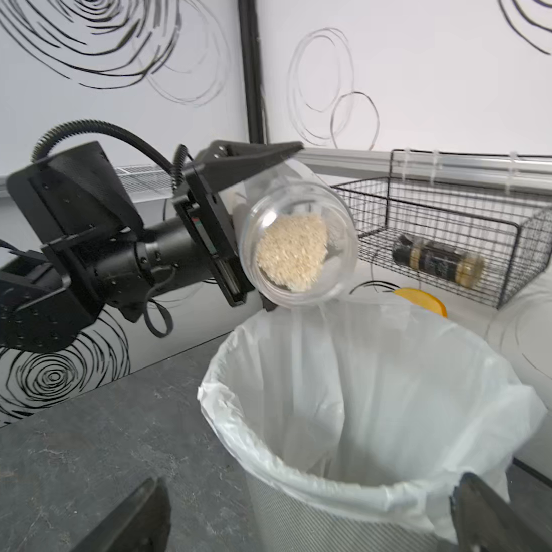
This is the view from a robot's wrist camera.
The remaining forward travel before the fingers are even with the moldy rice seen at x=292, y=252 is 15 centimetres.
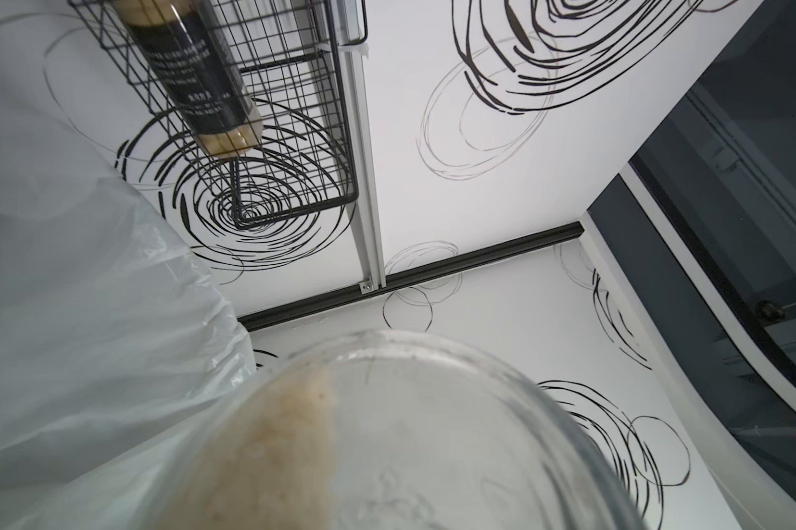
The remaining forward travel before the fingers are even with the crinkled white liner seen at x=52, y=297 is 7 centimetres.
